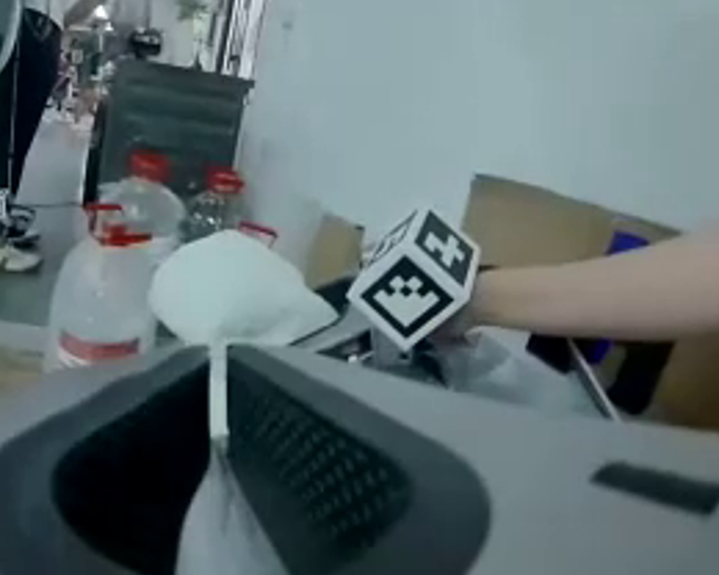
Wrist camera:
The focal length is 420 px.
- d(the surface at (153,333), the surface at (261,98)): 4.9 feet
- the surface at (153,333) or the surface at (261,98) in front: The surface at (153,333)
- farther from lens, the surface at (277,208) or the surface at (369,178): The surface at (277,208)
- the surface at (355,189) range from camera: 4.1 feet
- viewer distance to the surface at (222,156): 4.4 feet
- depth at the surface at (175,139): 4.1 feet
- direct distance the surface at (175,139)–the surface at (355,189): 2.0 feet
